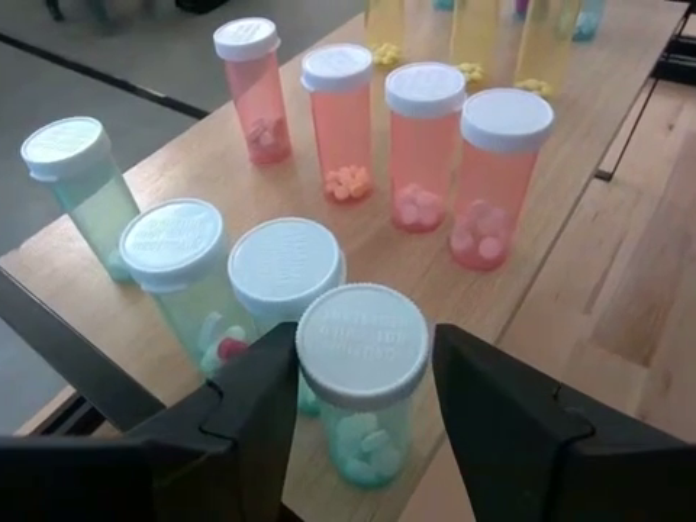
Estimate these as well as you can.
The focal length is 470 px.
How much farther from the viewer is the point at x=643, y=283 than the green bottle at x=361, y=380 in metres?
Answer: About 0.258 meters
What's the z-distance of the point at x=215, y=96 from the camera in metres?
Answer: About 2.218 meters
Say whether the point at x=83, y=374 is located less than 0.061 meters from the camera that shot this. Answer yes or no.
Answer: No
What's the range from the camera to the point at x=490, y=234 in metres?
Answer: About 0.169 meters
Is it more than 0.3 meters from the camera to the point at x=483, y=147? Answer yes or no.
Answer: No
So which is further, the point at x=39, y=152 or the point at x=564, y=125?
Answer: The point at x=564, y=125
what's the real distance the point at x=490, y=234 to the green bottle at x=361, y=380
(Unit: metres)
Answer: About 0.099 meters
